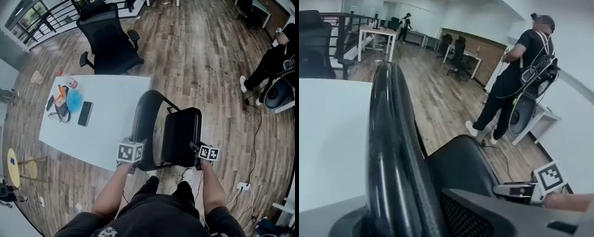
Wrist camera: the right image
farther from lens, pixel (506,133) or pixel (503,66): pixel (503,66)
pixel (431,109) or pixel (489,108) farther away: pixel (431,109)
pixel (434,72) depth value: 3.47 m
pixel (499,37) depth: 3.36 m
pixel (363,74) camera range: 1.94 m
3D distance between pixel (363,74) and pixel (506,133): 2.83 m
